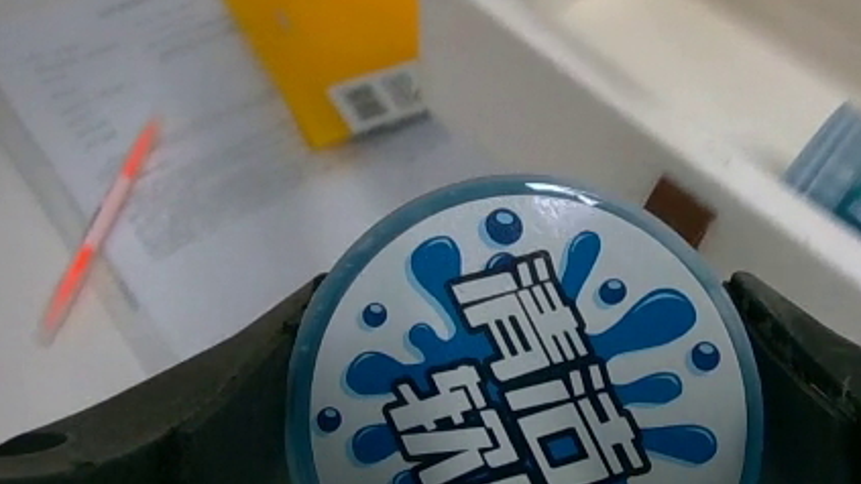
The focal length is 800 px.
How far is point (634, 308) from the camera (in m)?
0.105
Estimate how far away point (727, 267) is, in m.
0.242
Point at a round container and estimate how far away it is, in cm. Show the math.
Pixel: (522, 432)
Edges: (290, 414), (760, 414)
Span in the image = 760 - 290 = 470 px
True span: about 6.1 cm
Distance from the camera = focal length * true span / span in the image = 800 * 6.1 / 470 = 10.4 cm
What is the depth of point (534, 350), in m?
0.104
